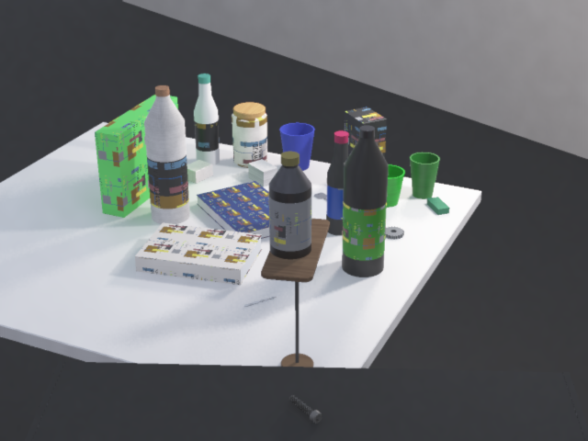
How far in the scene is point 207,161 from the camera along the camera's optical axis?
2.551 m

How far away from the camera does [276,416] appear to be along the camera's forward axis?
1.062 metres

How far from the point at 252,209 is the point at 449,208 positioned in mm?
454

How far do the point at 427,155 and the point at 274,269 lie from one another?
892 mm

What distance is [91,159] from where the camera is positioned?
259.8 cm

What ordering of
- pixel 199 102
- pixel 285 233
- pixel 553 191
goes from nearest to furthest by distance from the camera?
pixel 285 233 → pixel 199 102 → pixel 553 191

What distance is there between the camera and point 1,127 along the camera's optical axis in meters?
4.983

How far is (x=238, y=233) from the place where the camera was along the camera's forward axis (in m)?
2.154

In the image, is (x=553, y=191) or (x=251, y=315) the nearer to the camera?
(x=251, y=315)

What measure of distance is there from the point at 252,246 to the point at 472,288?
1673 millimetres

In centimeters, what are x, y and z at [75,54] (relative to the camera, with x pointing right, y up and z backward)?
(-130.7, 99.3, -601.2)

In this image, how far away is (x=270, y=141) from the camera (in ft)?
15.760

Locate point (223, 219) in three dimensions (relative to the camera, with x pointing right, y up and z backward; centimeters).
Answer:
(-15.7, 0.3, -224.1)

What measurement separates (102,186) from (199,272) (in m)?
0.390

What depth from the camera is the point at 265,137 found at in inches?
99.49

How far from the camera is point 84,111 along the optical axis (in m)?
5.170

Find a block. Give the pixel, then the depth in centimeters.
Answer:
(261,172), 243.7 centimeters

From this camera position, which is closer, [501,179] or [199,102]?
[199,102]

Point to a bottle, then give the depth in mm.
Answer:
(365, 208), 1986 mm
